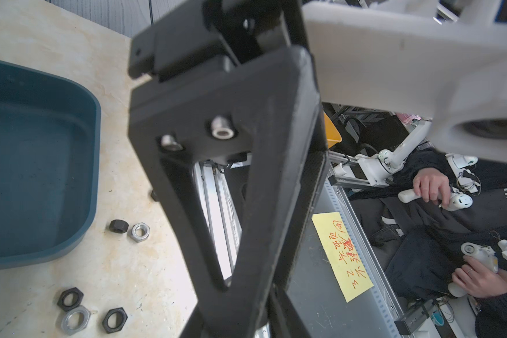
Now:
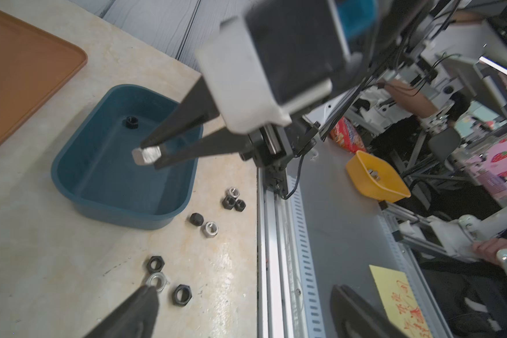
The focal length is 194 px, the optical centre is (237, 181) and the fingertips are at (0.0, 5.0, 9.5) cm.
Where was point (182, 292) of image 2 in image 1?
[115, 315]
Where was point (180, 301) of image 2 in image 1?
[113, 328]
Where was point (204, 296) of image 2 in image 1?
[144, 308]
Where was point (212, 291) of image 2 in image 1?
[154, 299]
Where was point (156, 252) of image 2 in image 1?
[69, 283]
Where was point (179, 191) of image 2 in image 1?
[86, 199]
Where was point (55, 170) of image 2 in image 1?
out of view
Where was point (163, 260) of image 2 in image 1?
[80, 290]
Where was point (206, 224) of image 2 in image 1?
[132, 228]
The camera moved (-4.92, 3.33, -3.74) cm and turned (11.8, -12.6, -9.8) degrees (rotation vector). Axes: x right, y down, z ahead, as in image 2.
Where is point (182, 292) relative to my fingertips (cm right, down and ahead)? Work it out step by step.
In image 1: (115, 315)
Lens distortion: small
With the camera's turn undone = (115, 315) rotated by (-11.8, 12.6, 9.8) degrees = (130, 339)
Parallax in x = 130 - 182 = -52 px
Pixels from centre = 130 - 237 = -107 px
Depth = (focal length * move right - pixels from centre * move ahead) / parallax = (194 * (-4.92) - (-107) * (-3.74)) / (-52) = (-954.48 - 400.18) / (-52) = -1354.66 / (-52) = 26.1 cm
Right of the camera: about -7.5 cm
Down from the camera: about 14.0 cm
From the fingertips = (right, down, depth) - fingertips = (-7.5, 14.0, 26.1) - (0.0, 5.0, 9.5) = (-7.5, 9.0, 16.6) cm
Would the fingertips close on that exact spot? no
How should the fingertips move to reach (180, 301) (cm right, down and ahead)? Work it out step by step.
In image 1: (113, 328)
Lens distortion: small
With the camera's turn undone = (113, 328) rotated by (-11.8, 12.6, 9.8) degrees = (124, 354)
Parallax in x = 124 - 180 = -56 px
Pixels from centre = 124 - 237 = -113 px
Depth = (focal length * move right - pixels from centre * move ahead) / parallax = (194 * (-4.92) - (-113) * (-3.74)) / (-56) = (-954.48 - 422.62) / (-56) = -1377.1 / (-56) = 24.6 cm
Right of the camera: about -7.4 cm
Down from the camera: about 14.2 cm
From the fingertips = (right, down, depth) - fingertips = (-7.4, 14.2, 24.6) - (0.0, 5.0, 9.5) = (-7.4, 9.2, 15.1) cm
Would the fingertips close on that exact spot? no
